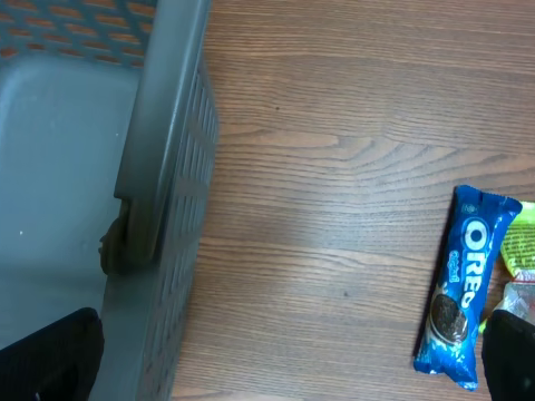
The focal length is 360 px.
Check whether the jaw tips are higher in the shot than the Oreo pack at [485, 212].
No.
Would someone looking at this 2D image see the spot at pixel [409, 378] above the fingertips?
No.
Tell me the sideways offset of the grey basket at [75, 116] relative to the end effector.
Estimate: 8.9 inches left.
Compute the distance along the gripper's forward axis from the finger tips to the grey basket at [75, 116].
12.3 inches along the approach axis.
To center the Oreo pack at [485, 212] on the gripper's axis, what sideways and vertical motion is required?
Move 7.8 inches right and 3.8 inches down.
